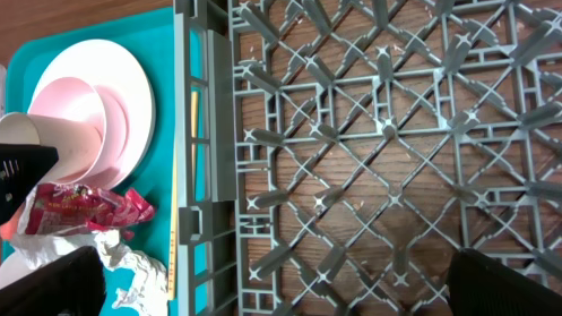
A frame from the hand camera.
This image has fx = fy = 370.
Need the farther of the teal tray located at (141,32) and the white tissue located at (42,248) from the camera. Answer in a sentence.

Between the white tissue located at (42,248) and the teal tray located at (141,32), the one that lies farther from the camera is the teal tray.

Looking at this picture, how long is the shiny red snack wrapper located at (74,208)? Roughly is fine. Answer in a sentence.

End to end, the shiny red snack wrapper located at (74,208) spans about 130 mm.

